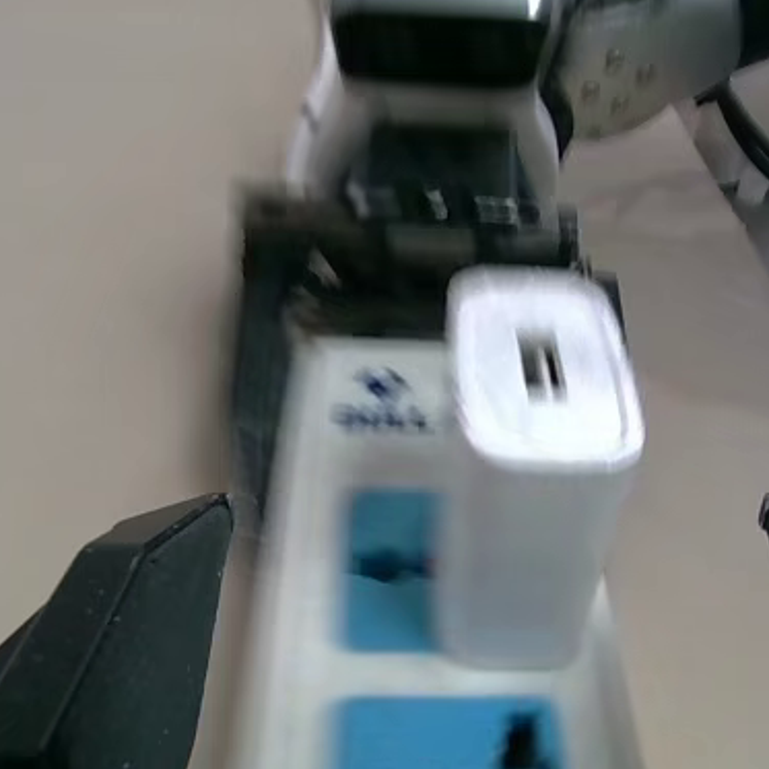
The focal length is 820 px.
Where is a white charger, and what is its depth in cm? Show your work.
Pixel: (549, 417)
Opposite edges: (451, 465), (632, 473)
Apparent size = sqrt((632 - 451)^2 + (473 - 465)^2) = 181 px
Physical size: about 2.4 cm
Distance = focal length * physical size / apparent size = 820 * 2.4 / 181 = 10.9 cm
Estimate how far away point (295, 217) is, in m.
0.191
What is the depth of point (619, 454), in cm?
10.6
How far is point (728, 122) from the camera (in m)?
0.316
